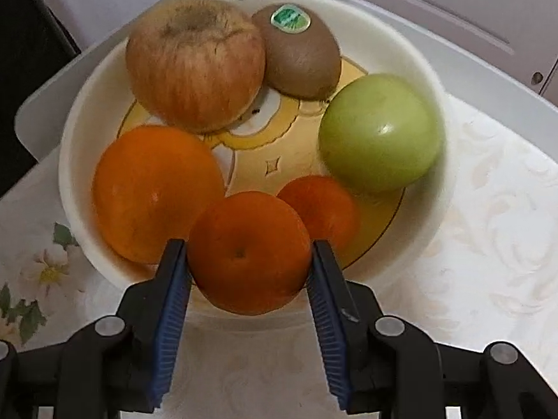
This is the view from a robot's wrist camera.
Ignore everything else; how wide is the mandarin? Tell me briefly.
Something like 3.6cm.
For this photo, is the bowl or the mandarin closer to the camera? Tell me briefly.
The mandarin is closer.
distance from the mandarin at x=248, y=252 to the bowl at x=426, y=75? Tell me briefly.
Close to 14.4cm.
